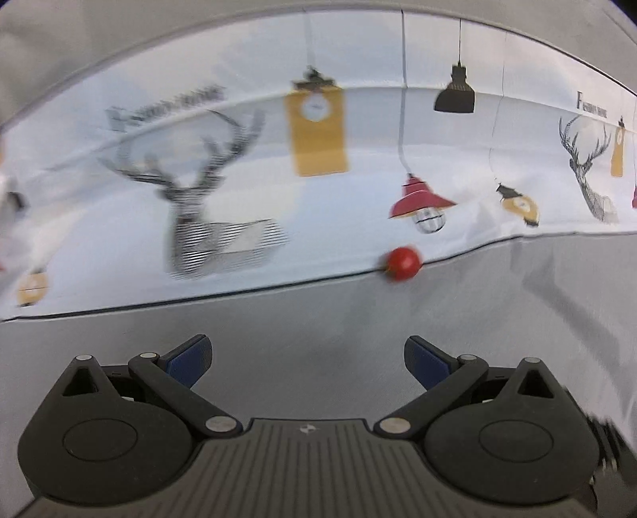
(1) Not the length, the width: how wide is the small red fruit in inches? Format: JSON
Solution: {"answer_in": 1.4}
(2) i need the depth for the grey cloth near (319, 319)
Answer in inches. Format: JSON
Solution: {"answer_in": 9.6}
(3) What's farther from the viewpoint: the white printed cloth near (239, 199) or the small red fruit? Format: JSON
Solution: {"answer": "white printed cloth"}
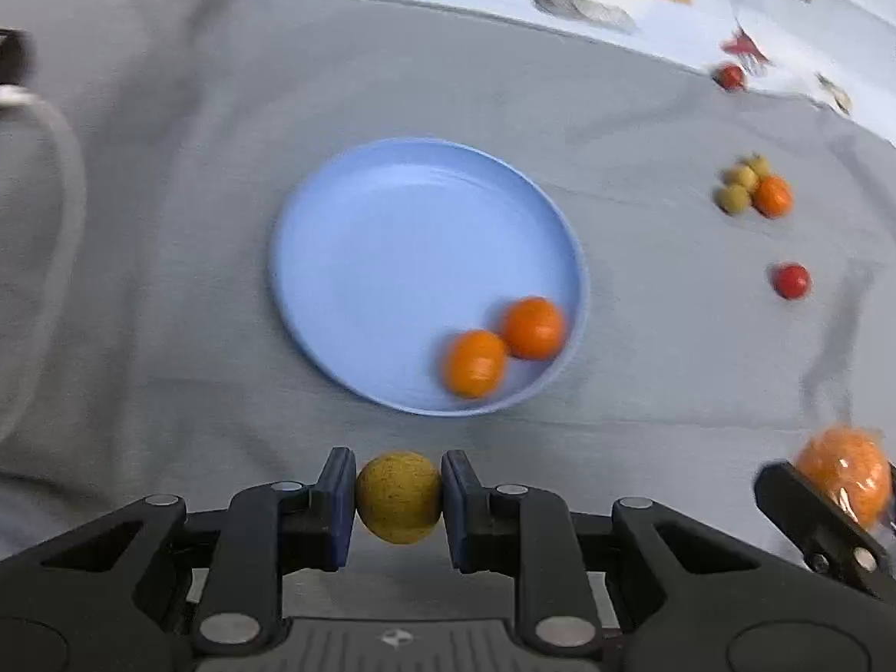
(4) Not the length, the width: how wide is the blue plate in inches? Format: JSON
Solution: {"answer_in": 7.9}
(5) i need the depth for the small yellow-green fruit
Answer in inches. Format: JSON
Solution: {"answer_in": 5.3}
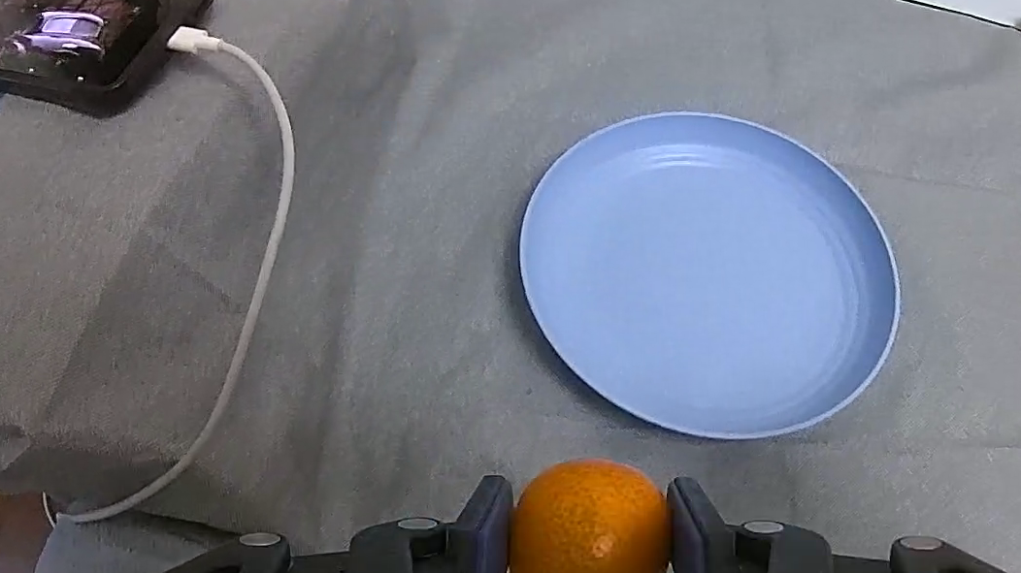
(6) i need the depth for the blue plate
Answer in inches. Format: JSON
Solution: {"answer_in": 14.0}
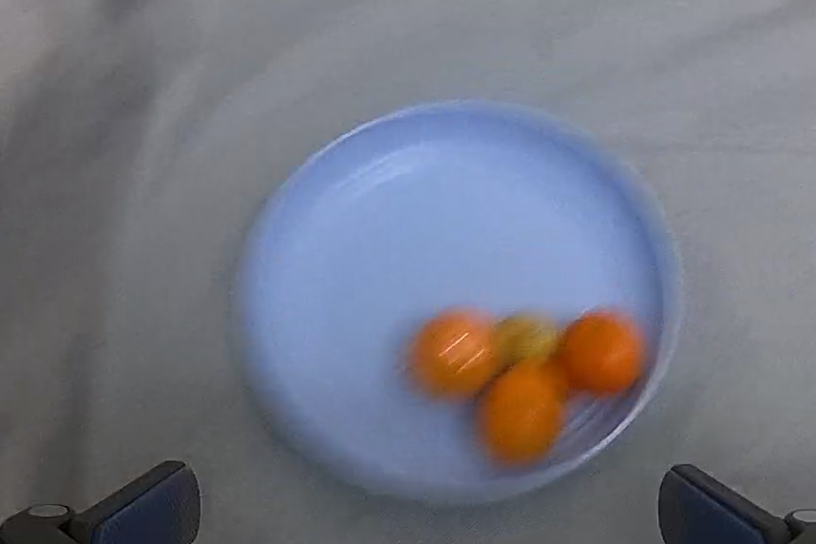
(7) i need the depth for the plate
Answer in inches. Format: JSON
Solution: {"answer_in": 13.6}
